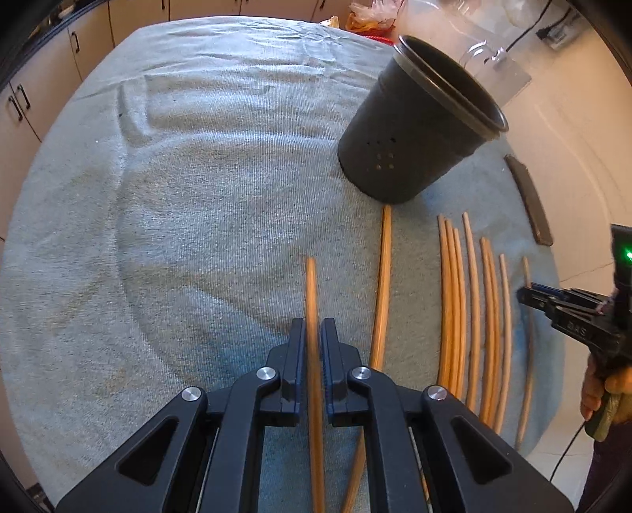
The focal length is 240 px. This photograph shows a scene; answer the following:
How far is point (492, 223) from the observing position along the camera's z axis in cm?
21.2

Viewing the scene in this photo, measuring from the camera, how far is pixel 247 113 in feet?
0.521

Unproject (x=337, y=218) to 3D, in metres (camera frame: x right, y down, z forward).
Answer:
(0.015, -0.028, 0.153)

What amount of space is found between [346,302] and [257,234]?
2.54 inches

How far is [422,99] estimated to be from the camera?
8.8cm

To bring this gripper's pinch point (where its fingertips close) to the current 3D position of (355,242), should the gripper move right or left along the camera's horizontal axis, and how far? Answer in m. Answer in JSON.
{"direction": "right", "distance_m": 0.026}

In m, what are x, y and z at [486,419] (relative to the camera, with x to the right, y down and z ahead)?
(0.154, 0.140, 0.140)

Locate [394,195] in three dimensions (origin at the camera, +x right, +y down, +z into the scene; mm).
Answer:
(56, -47, 158)

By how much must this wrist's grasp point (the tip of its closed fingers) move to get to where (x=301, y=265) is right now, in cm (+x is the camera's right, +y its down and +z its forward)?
(-0.7, -3.3, 0.7)

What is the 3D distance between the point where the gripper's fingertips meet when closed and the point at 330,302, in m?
0.016

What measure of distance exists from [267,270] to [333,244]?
0.044 m

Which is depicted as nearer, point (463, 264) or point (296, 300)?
point (296, 300)

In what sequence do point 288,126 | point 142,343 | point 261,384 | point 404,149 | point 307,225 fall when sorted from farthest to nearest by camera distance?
point 288,126, point 307,225, point 404,149, point 142,343, point 261,384

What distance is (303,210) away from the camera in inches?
5.83

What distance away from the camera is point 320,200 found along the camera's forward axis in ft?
0.503

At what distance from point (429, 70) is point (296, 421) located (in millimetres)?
148

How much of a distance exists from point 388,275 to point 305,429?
105mm

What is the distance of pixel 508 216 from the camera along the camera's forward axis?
23.1cm

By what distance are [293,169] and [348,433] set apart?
0.171 metres

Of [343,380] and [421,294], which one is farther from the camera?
[421,294]

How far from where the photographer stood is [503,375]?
0.522ft

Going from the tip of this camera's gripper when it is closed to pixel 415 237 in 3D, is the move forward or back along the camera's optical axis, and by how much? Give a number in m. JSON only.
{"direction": "forward", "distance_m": 0.038}

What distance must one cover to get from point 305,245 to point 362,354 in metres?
0.072

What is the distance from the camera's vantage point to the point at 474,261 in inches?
7.00

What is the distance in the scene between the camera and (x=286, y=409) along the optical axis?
64mm

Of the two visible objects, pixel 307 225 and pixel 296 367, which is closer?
pixel 296 367

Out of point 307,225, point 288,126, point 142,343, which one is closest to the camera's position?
point 142,343
